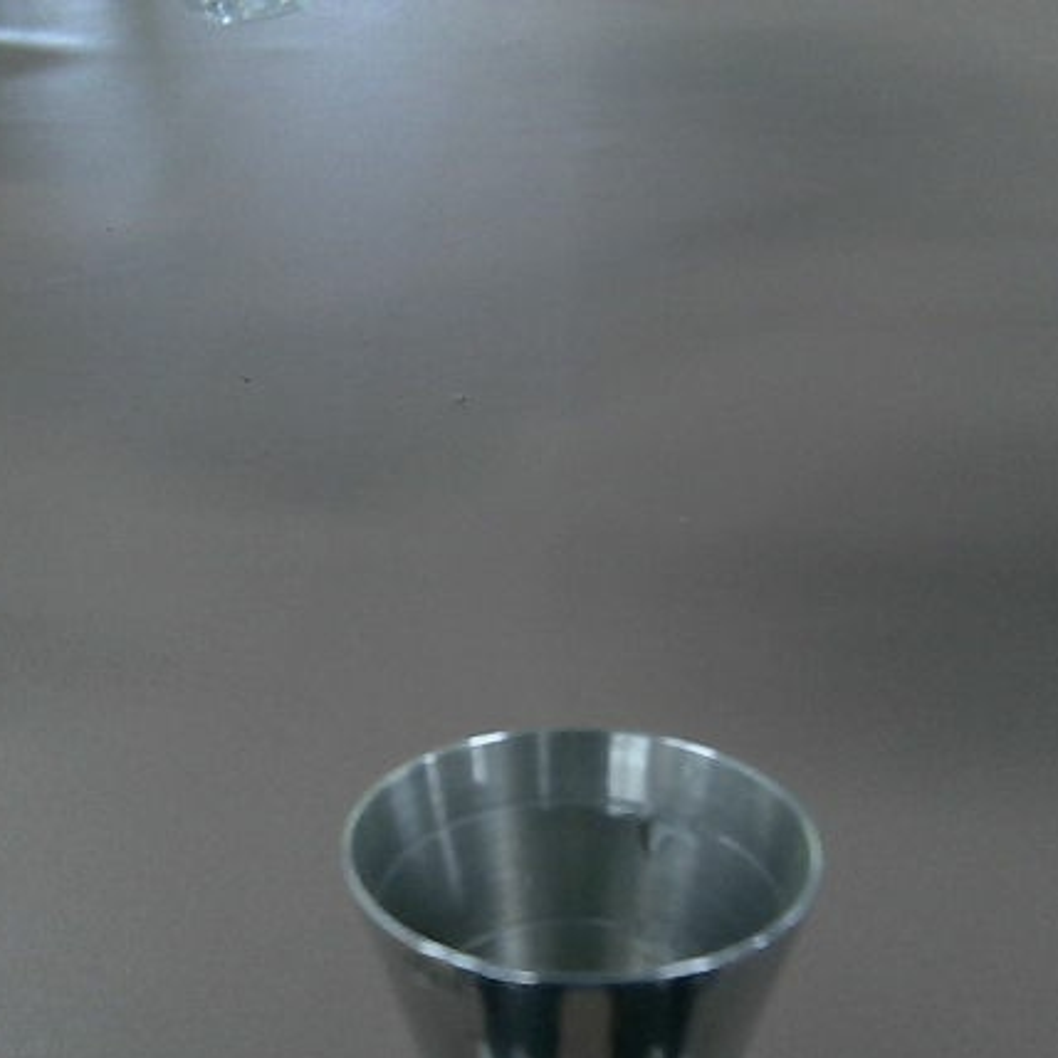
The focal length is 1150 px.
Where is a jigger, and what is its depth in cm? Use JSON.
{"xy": [584, 901], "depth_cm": 14.6}
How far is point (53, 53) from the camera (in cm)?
78.7
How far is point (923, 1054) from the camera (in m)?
0.276
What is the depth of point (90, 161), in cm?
65.8
